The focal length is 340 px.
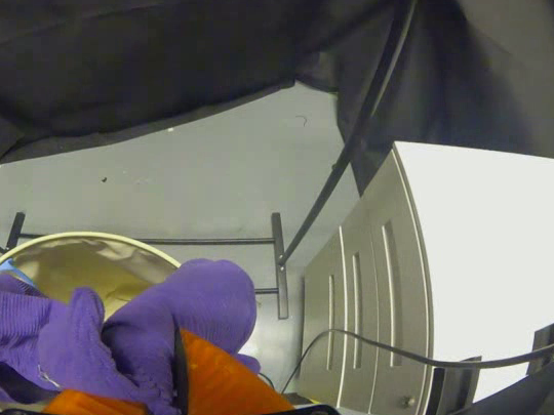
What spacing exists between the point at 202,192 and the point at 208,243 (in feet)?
0.681

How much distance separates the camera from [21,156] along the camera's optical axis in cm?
97.6

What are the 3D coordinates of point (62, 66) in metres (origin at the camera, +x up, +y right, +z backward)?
(0.517, -0.646, -0.781)

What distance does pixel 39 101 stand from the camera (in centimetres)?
84.6

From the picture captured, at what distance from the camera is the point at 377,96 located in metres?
0.362

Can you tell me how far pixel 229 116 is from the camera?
1.267 metres

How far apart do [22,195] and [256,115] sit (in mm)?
992

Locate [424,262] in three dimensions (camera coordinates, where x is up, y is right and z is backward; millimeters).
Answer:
(-68, 164, -330)

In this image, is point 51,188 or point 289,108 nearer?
point 51,188

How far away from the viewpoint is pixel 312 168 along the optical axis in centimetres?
117.7

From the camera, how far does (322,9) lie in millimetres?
1027

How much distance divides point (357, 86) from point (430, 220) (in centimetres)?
99.2

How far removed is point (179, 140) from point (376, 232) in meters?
0.922

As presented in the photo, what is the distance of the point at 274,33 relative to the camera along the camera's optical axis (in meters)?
1.058

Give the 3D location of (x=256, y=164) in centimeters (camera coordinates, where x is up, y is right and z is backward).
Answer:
(17.1, -6.8, -115.7)

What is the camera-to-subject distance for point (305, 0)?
3.146 ft

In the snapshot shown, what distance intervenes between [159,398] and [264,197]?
1.012m

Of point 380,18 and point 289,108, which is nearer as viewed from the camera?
point 380,18

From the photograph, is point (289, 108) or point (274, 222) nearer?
point (274, 222)

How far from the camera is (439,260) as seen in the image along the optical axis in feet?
1.065

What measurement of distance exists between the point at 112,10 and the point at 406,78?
95.2 centimetres
